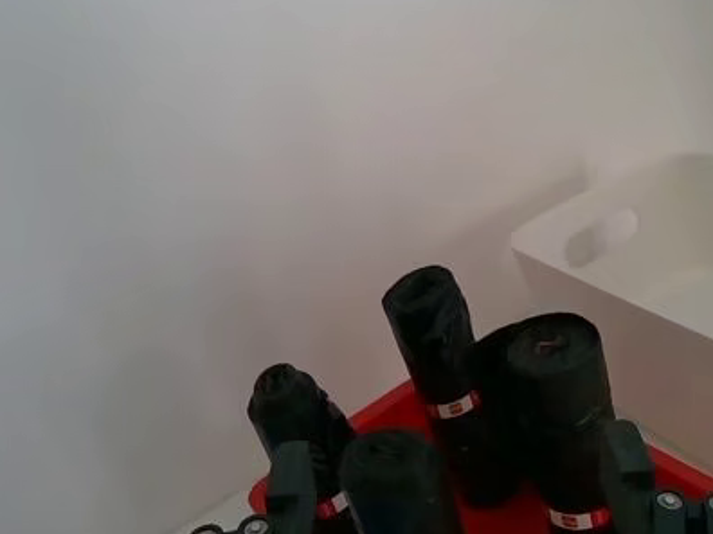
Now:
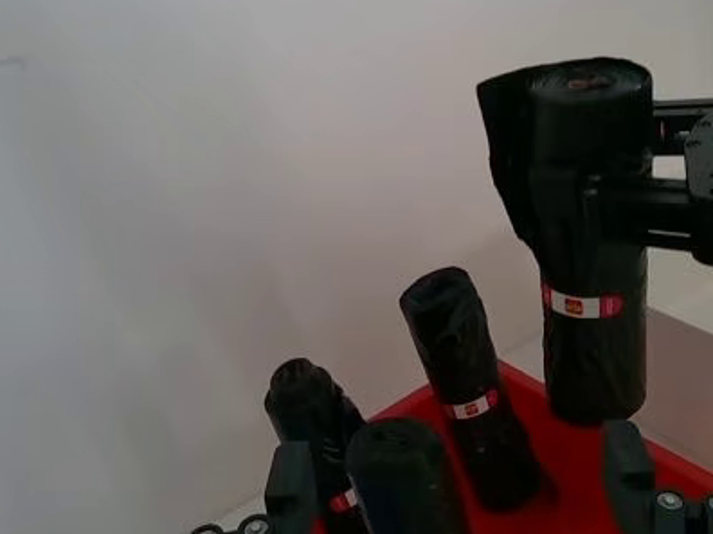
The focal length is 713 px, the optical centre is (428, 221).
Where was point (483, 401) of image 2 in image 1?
[467, 400]
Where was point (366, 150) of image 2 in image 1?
[342, 145]
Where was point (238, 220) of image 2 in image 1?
[212, 219]
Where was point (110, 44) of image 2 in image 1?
[76, 39]
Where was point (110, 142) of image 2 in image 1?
[78, 142]
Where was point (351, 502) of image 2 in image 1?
[339, 507]
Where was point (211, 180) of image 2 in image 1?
[184, 179]
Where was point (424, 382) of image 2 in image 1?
[404, 378]
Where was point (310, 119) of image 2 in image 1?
[285, 115]
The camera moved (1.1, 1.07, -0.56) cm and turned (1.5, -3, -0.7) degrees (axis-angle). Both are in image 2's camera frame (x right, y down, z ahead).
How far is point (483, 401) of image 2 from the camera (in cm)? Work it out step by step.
In image 1: (467, 400)
Lens distortion: small
Without the rotation = (467, 400) rotated by (-1.5, 3, 0.7) degrees = (503, 421)
Disparity in x = 503 − 483 = 20 px
Pixels from centre = 503 − 428 = 75 px
Depth = (focal length × move right − pixels from centre × move ahead) / disparity = (713 × 1.1 − 75 × (-0.56)) / 20 = (784.3 − (-42)) / 20 = 826.3 / 20 = 41.3 cm
